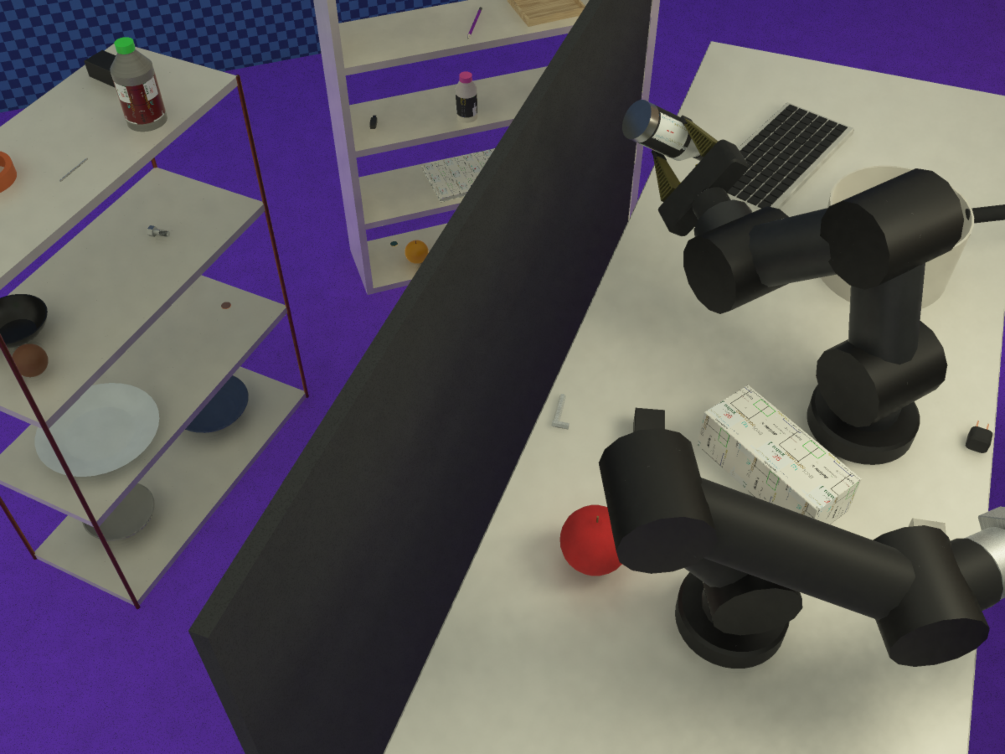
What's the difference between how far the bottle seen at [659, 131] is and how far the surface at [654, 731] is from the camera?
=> Looks like 0.35 meters.
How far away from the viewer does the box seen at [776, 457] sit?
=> The depth is 1.27 meters.
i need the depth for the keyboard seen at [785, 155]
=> Approximately 1.75 meters.
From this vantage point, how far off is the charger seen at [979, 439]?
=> Estimated at 1.34 meters.
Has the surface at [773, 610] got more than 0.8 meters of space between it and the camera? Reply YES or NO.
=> YES
